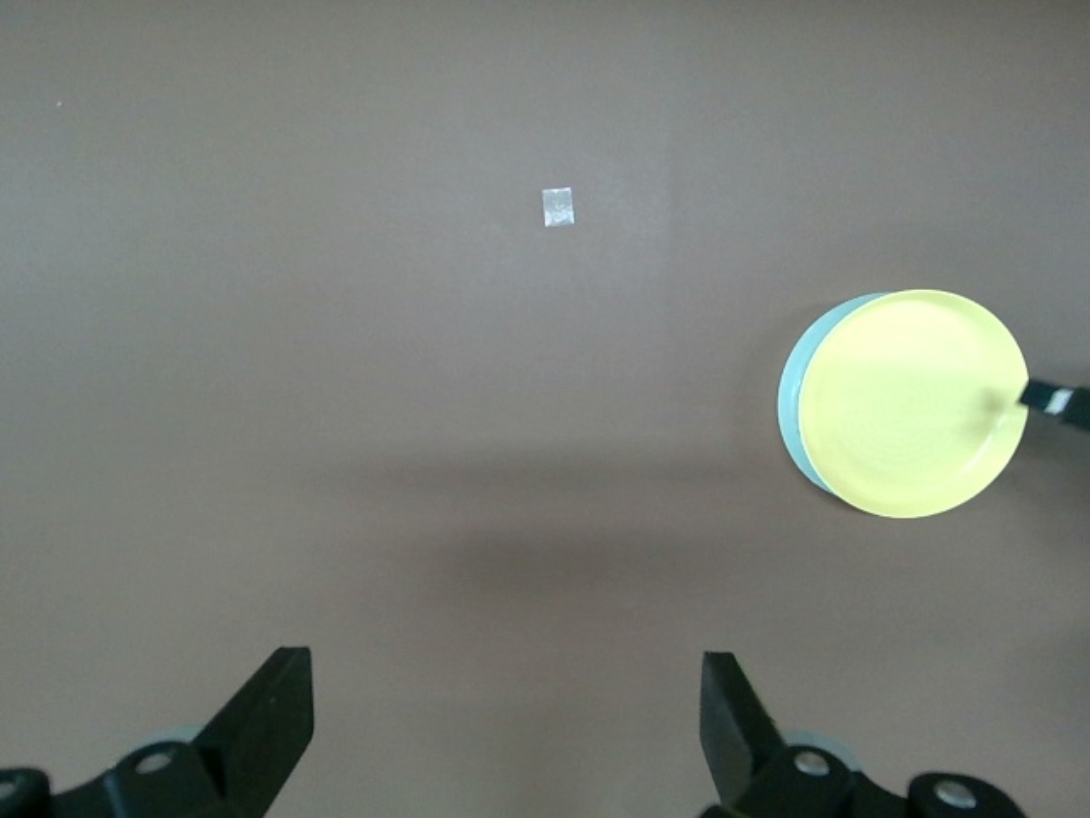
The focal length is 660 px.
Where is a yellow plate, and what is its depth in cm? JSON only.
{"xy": [910, 409], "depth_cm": 53.5}
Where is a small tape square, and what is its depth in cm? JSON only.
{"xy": [557, 205], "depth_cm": 53.9}
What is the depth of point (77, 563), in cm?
60.4
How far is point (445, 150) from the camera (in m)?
0.535
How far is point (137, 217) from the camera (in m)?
0.551
